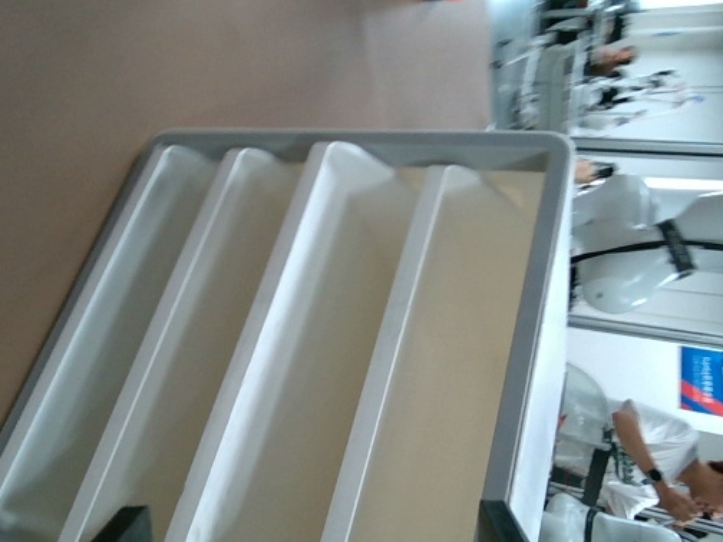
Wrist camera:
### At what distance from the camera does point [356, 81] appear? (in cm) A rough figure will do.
74 cm.

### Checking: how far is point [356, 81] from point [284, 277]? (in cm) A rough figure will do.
51 cm.

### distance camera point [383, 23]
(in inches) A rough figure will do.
32 in.

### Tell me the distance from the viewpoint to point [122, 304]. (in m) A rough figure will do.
0.37 m.

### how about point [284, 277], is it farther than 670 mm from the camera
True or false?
False.

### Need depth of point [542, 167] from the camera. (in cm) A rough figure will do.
30 cm.

